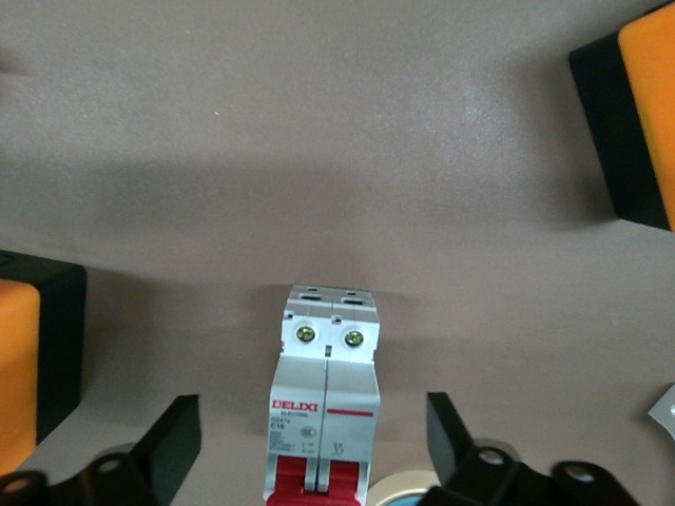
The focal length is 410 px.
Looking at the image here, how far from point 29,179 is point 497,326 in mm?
221

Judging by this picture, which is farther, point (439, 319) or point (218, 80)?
point (439, 319)

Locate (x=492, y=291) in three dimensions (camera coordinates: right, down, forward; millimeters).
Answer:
(70, 17, 189)

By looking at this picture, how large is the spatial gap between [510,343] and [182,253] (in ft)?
0.522

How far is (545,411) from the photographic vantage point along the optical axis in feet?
0.667

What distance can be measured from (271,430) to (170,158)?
0.119m

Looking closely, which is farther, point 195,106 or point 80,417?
point 80,417

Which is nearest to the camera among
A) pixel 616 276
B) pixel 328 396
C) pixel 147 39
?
pixel 328 396

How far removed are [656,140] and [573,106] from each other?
45mm

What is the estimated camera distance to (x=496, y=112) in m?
0.170

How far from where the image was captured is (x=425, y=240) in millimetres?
183

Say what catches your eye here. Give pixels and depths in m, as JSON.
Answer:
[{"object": "circuit breaker", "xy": [323, 395], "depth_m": 0.133}]

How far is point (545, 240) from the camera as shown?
7.19 inches

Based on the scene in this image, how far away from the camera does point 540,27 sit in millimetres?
162

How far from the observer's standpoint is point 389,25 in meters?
0.162

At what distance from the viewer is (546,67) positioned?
165mm

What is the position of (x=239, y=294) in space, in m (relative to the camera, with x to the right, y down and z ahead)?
(-0.046, 0.018, 0.189)

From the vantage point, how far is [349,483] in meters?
0.136
